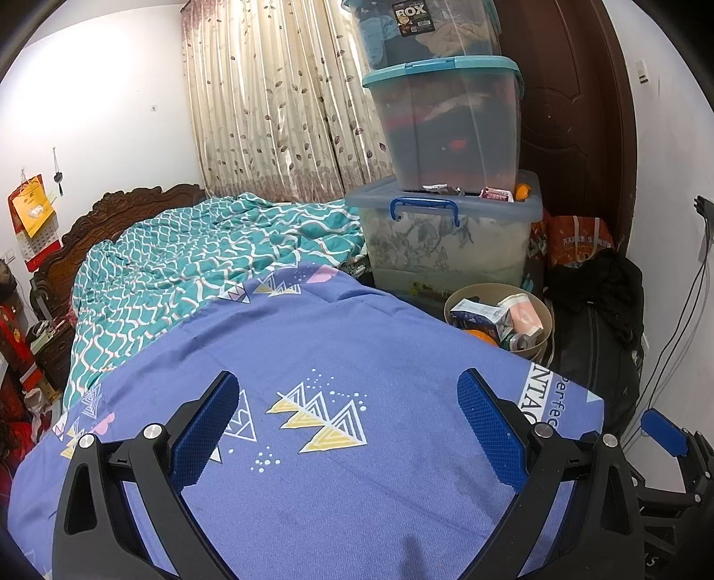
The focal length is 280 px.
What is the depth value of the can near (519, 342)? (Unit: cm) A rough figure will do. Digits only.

40

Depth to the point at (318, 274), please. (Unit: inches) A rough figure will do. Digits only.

25

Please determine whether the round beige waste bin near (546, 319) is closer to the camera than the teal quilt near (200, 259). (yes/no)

yes

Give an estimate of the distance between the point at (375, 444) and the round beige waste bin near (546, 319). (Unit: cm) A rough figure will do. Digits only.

39

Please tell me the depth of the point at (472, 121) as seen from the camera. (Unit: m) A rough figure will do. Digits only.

0.43

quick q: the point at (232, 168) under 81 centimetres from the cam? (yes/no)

no

